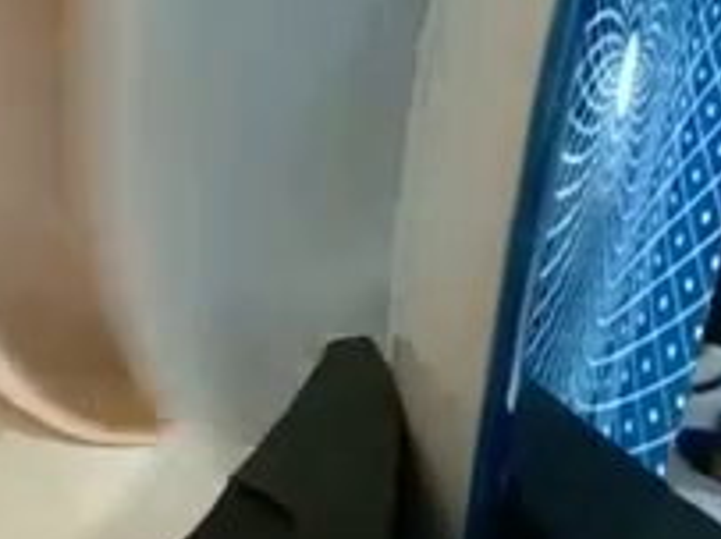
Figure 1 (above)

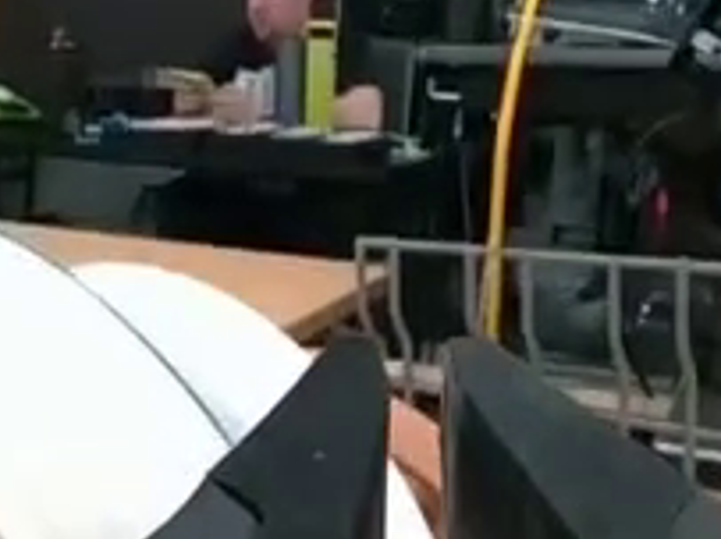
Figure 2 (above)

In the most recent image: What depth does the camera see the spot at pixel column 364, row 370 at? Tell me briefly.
That's 9.4cm.
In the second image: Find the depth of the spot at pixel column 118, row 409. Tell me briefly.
Approximately 20.1cm.
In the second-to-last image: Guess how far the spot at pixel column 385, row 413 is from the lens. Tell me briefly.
The spot at pixel column 385, row 413 sits about 8.7cm away.
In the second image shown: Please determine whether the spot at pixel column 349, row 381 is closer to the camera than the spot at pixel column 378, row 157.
yes
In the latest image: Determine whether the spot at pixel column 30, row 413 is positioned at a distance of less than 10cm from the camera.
no
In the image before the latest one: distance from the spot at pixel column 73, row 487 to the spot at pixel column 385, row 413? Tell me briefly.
Approximately 14.6cm.
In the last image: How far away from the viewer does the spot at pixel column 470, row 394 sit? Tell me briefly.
It's 9.1cm away.
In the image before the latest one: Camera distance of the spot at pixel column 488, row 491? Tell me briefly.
Approximately 7.8cm.
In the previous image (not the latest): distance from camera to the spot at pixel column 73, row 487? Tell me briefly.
Somewhere near 21.8cm.
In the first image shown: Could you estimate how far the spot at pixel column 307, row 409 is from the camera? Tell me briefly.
The spot at pixel column 307, row 409 sits about 8.7cm away.
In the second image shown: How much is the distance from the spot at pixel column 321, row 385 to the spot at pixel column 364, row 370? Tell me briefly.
approx 0.4cm
